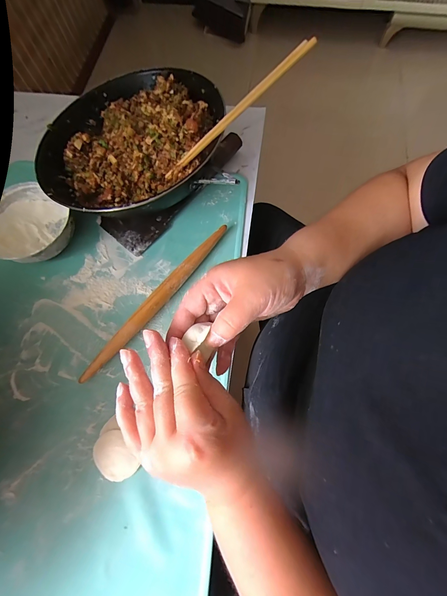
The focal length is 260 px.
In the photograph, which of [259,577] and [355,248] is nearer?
[259,577]

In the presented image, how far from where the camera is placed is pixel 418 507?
127mm

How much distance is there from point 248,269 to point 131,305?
282 mm

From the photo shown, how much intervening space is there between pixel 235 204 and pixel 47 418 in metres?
0.454

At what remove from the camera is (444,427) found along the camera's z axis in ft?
0.444

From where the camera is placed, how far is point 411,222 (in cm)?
26.8

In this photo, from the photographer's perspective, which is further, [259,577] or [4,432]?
[4,432]

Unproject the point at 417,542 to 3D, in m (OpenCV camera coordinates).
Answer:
(0.094, 0.118, 0.123)

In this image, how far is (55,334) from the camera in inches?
16.36

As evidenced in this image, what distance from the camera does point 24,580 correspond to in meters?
0.321

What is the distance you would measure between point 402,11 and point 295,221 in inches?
67.10

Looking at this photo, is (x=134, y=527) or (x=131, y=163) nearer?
(x=134, y=527)

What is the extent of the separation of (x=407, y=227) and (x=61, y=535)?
553 mm

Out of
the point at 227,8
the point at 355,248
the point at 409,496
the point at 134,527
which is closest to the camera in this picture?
the point at 409,496

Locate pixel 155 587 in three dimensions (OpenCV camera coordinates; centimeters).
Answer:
(-8.2, 35.1, 31.3)

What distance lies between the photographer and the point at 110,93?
19.70 inches

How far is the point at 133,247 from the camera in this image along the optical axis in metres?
0.455

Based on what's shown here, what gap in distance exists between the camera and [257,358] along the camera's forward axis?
38.0 cm

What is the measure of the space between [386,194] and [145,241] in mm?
360

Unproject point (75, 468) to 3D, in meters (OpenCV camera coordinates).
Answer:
(-0.201, 0.231, 0.354)

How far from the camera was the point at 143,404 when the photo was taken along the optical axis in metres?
0.186

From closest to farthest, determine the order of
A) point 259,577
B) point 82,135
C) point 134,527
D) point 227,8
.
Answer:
point 259,577 < point 134,527 < point 82,135 < point 227,8

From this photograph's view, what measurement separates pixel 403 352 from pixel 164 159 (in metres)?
0.405
